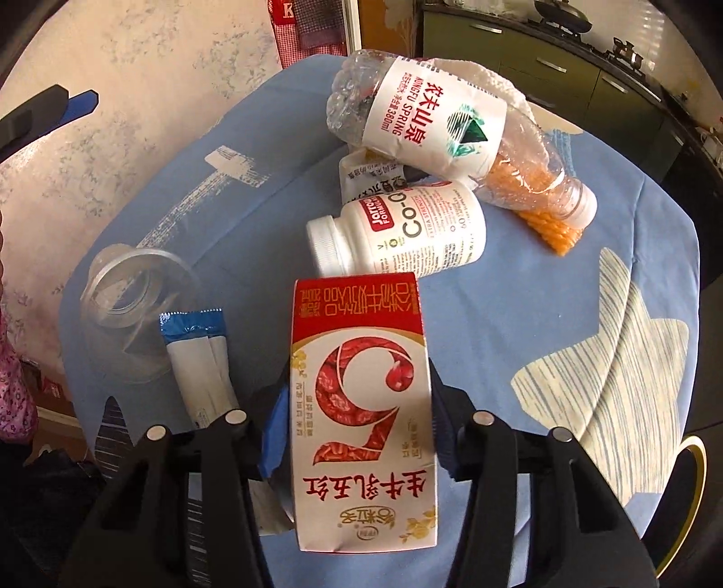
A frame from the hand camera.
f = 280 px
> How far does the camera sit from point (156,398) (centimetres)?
13.1
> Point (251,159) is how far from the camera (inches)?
8.7
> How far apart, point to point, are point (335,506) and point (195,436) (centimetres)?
5.2
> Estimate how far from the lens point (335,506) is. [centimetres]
7.5
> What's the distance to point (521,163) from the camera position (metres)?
0.117
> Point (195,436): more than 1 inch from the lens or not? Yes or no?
Yes
